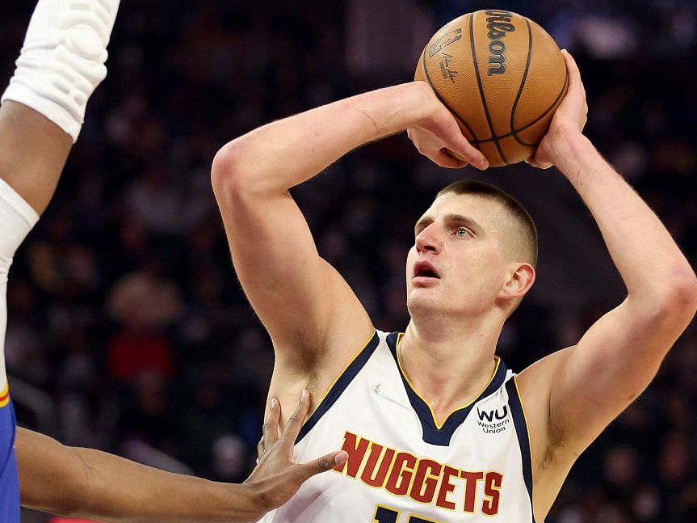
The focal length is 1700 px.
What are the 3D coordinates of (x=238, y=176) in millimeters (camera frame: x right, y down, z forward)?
(-255, -197, 3936)

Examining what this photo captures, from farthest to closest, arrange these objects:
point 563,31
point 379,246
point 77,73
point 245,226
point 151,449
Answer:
point 563,31
point 379,246
point 151,449
point 245,226
point 77,73

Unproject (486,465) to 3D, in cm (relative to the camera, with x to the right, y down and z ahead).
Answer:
(33, 48, 408)

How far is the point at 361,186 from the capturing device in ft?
58.4

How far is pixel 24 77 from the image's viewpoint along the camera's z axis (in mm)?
2858

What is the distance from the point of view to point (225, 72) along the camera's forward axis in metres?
19.4

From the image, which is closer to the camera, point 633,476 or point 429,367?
point 429,367

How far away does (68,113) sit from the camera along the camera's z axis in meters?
2.89

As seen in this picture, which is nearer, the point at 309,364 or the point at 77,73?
the point at 77,73

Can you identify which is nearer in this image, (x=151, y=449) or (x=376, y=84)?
(x=151, y=449)

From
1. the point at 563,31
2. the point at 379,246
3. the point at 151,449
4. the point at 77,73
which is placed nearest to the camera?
the point at 77,73

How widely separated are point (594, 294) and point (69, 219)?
6.04 m

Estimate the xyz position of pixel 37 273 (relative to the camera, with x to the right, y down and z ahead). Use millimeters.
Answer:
(-2844, 112, 15487)

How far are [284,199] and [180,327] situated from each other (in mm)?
11245

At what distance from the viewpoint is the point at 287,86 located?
19130mm

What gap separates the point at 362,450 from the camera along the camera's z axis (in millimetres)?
4055

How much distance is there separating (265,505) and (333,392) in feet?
1.62

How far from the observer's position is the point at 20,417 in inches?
507

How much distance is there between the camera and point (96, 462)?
3542 mm

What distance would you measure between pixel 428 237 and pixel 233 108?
14.4 m

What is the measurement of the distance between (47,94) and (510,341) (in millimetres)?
13572

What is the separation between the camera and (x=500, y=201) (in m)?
4.35

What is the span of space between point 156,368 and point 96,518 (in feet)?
36.4
